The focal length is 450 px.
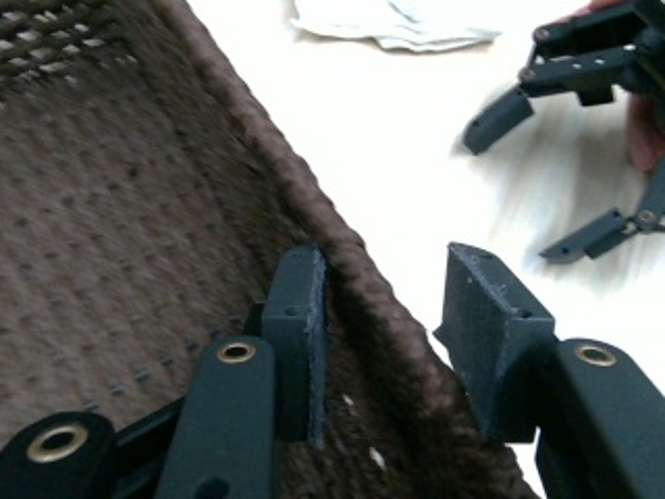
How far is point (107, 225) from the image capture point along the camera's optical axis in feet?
0.72

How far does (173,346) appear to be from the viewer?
7.71 inches

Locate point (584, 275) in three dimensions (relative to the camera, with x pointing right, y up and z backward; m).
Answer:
(0.132, -0.014, -0.231)

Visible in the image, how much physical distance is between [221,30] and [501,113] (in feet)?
0.65

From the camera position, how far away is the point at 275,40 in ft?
1.01

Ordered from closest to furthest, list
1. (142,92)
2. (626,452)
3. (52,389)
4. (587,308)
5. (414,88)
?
1. (626,452)
2. (52,389)
3. (587,308)
4. (142,92)
5. (414,88)

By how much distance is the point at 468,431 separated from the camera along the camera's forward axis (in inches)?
3.09

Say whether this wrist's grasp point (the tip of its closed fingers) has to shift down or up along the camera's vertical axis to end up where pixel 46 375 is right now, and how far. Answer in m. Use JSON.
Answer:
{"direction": "down", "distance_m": 0.044}

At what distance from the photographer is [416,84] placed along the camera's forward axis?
0.963 ft

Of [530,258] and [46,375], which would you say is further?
[530,258]

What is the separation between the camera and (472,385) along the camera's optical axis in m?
0.09

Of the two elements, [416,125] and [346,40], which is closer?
[416,125]

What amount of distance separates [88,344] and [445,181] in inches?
7.73

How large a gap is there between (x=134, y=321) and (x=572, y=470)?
7.18 inches

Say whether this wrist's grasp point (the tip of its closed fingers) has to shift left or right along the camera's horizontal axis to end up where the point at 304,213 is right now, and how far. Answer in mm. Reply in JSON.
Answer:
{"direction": "left", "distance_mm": 20}

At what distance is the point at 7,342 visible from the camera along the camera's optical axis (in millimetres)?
192

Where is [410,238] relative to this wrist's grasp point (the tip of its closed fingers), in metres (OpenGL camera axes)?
(0.028, 0.014, -0.125)

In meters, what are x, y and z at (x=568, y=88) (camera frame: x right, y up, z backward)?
(0.127, 0.087, -0.238)

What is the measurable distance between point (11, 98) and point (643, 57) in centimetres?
32.1

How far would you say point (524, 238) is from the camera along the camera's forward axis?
241mm

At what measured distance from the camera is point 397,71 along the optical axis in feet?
0.98

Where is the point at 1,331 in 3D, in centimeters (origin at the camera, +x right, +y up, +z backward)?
(-14.0, -3.5, -19.3)

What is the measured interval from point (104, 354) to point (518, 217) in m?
0.22

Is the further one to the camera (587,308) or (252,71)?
(252,71)

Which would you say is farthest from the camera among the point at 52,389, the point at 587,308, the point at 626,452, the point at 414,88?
the point at 414,88

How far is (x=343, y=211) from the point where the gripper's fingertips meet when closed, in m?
0.14

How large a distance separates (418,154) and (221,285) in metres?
0.14
